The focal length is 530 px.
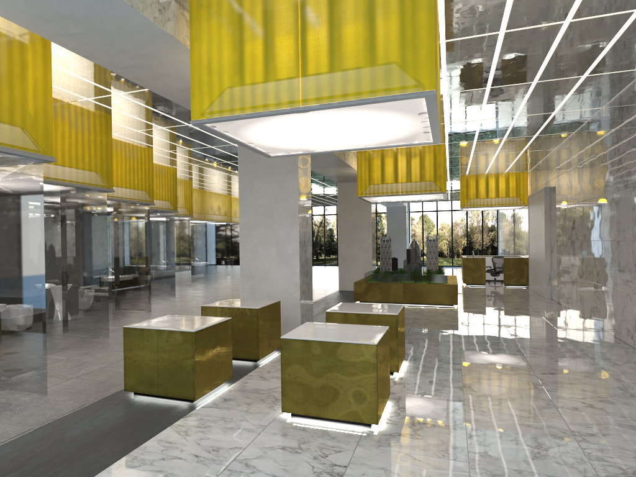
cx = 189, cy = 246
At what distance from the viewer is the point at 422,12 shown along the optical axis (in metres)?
6.01

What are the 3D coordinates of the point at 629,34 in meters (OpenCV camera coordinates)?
(7.43, -3.57, 8.93)

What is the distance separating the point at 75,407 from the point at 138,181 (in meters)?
11.2

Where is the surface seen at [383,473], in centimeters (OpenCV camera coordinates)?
(206, 242, 565)

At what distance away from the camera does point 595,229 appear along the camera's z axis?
586 inches

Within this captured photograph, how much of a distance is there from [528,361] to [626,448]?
475cm

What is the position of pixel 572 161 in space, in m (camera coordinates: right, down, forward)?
(12.72, -2.83, 17.59)

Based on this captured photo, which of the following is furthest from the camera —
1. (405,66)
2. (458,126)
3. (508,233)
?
(508,233)

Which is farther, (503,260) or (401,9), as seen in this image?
(503,260)

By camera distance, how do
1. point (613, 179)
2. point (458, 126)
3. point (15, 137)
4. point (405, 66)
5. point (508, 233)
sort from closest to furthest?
point (405, 66) → point (15, 137) → point (613, 179) → point (458, 126) → point (508, 233)

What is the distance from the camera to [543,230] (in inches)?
866

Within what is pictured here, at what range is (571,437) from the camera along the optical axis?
21.7 ft

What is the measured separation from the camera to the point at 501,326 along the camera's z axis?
590 inches

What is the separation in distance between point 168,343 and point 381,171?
1464 cm

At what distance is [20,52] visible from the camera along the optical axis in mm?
8134

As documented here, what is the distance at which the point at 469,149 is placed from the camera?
2033 cm

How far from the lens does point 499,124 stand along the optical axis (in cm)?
1585

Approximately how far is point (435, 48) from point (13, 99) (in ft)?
19.1

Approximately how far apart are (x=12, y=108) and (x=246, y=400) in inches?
226

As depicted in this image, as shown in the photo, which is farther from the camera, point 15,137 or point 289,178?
point 289,178

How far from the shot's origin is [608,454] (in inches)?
239

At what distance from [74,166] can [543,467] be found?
1048 cm
